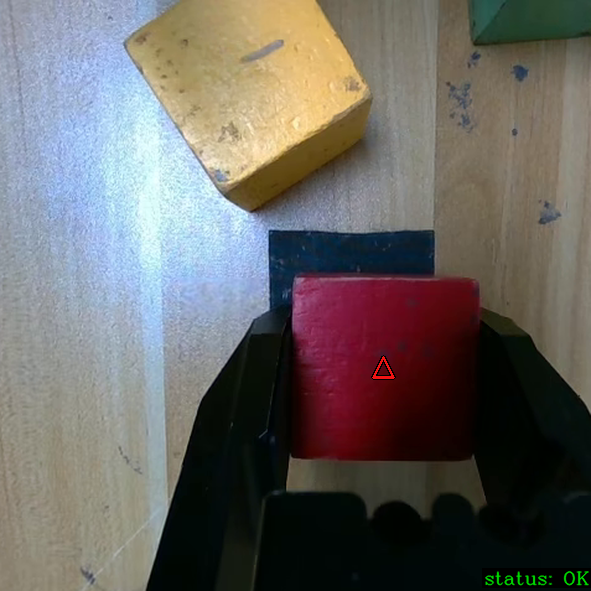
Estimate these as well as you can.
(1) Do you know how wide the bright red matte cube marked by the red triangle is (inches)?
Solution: 1.6 inches
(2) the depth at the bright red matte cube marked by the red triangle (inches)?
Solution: 4.3 inches
